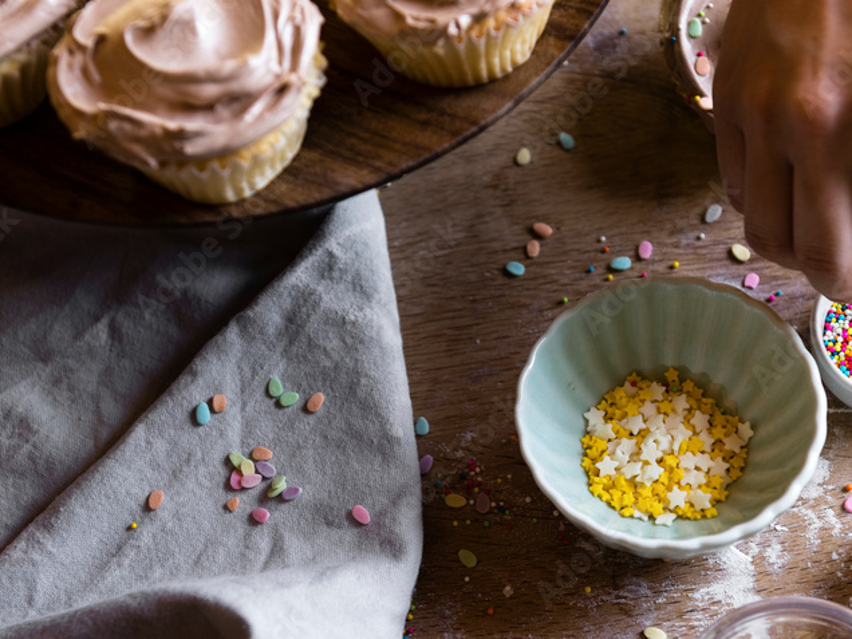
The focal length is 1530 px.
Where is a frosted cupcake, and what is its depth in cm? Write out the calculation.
Pixel: (193, 70)
Endpoints: (59, 43), (316, 94)
Span in the image = sqrt((316 - 59)^2 + (94 - 43)^2) = 262 px
Actual span ≈ 8.1 cm
Depth = focal length * actual span / span in the image = 1530 * 8.1 / 262 = 47.3 cm
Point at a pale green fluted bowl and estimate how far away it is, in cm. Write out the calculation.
Pixel: (699, 354)
Endpoints: (520, 386), (823, 418)
Span in the image = sqrt((823 - 520)^2 + (418 - 386)^2) = 305 px
Actual span ≈ 10.9 cm
Depth = focal length * actual span / span in the image = 1530 * 10.9 / 305 = 54.7 cm
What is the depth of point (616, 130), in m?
0.604
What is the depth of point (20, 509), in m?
0.549
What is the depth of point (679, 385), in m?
0.564
